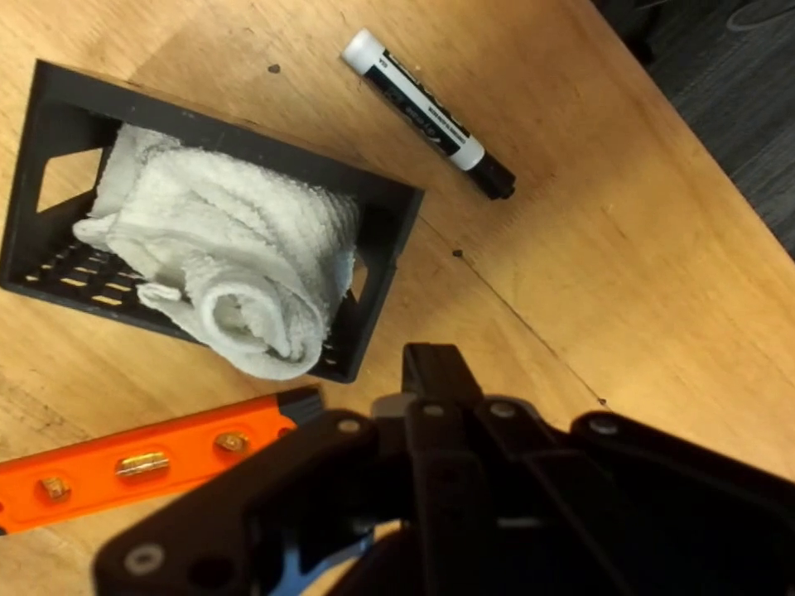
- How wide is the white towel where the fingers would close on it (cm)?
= 6.2
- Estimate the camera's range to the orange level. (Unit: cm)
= 36.8
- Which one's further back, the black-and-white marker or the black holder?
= black-and-white marker
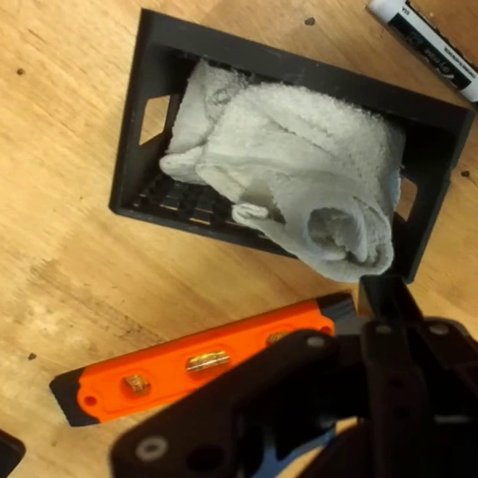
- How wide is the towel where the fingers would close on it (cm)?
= 6.1
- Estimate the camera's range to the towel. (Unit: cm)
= 19.6
